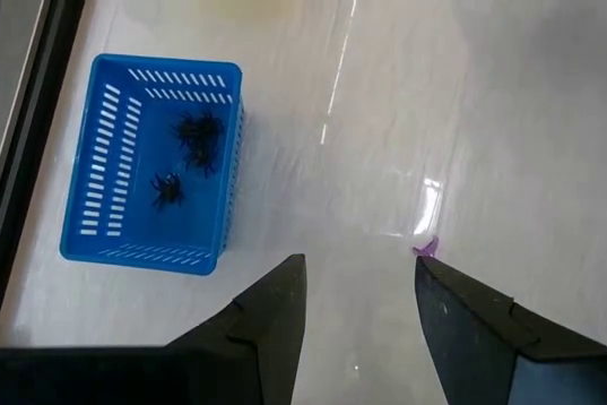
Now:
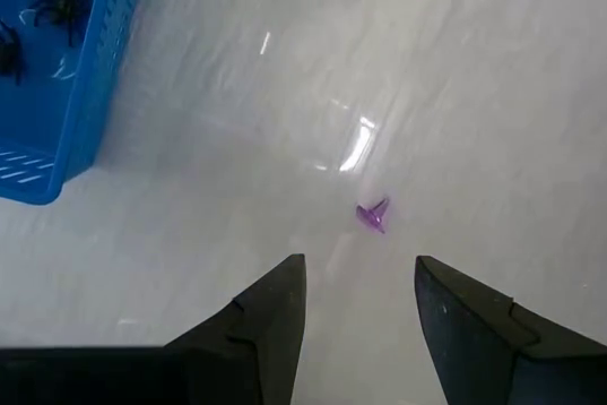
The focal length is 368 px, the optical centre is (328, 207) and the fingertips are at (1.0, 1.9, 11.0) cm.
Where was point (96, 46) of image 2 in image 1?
[228, 169]
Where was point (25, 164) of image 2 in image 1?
[188, 255]
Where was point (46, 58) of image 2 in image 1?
[193, 188]
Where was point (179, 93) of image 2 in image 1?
[271, 194]
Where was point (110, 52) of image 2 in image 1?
[232, 175]
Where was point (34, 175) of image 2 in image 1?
[196, 260]
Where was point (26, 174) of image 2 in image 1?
[192, 260]
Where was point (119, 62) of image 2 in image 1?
[235, 180]
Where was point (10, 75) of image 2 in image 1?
[175, 201]
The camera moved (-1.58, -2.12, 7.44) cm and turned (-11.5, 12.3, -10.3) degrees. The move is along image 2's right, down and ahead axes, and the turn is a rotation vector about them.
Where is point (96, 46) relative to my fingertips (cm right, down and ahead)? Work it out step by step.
Match in image 1: (228, 169)
Lens distortion: small
With the camera's turn undone = (228, 169) rotated by (11.5, -12.3, 10.3) degrees = (146, 57)
Shift in x = 146 − 96 = 50 px
Pixels from centre = 146 − 328 = -182 px
Depth = (focal length × move right − pixels from centre × move ahead) / shift = (368 × (-1.58) − (-182) × 7.44) / 50 = (-581.44 − (-1354.08)) / 50 = 772.64 / 50 = 15.5 cm
Right of the camera ≈ -10.0 cm
Down from the camera ≈ -6.8 cm
Offset = (right, down, depth) − fingertips = (-10.0, -6.8, 15.5) − (1.0, 1.9, 11.0) = (-11.0, -8.7, 4.5) cm
Between the fingers? no
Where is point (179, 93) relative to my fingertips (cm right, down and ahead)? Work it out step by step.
Match in image 1: (271, 194)
Lens distortion: small, but the shift is too small to rely on once the turn is undone
Depth by eye ≈ 21.1 cm
Right of the camera ≈ -8.7 cm
Down from the camera ≈ -6.6 cm
Offset = (right, down, depth) − fingertips = (-8.7, -6.6, 21.1) − (1.0, 1.9, 11.0) = (-9.7, -8.5, 10.1) cm
Between the fingers? no
